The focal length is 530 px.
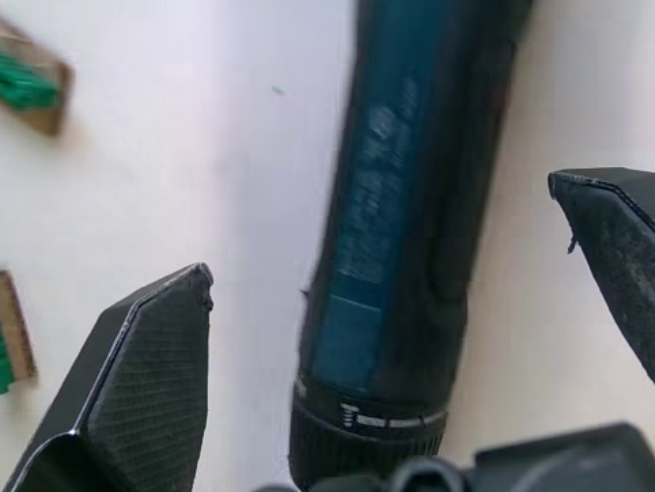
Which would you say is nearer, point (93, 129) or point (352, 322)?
point (352, 322)

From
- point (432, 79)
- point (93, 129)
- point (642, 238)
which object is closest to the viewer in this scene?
point (642, 238)

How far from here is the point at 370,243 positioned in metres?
0.12

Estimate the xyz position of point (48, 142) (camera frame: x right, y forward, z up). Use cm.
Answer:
(-10.1, 19.1, 3.8)

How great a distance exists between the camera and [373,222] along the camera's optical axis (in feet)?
0.39

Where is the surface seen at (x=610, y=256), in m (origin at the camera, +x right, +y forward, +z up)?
(0.045, 0.082, -0.002)

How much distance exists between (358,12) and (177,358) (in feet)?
0.27

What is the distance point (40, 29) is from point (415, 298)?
163mm

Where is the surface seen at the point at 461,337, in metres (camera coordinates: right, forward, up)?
(0.032, 0.127, -0.022)

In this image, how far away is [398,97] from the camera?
0.363ft

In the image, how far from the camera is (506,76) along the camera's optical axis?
114mm

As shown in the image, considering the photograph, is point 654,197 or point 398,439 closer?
point 654,197

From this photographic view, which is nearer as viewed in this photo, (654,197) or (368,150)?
(654,197)

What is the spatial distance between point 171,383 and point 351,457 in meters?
0.05

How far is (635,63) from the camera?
119mm

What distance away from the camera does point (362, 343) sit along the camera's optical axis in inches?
4.71

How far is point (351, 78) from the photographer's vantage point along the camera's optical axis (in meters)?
0.12

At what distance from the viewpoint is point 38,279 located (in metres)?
0.21

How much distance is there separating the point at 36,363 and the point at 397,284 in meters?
0.17

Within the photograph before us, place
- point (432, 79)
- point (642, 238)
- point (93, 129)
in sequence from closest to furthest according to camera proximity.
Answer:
1. point (642, 238)
2. point (432, 79)
3. point (93, 129)

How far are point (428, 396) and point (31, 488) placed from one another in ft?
0.27

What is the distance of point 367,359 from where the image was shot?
0.393 ft

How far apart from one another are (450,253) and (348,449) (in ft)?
0.16
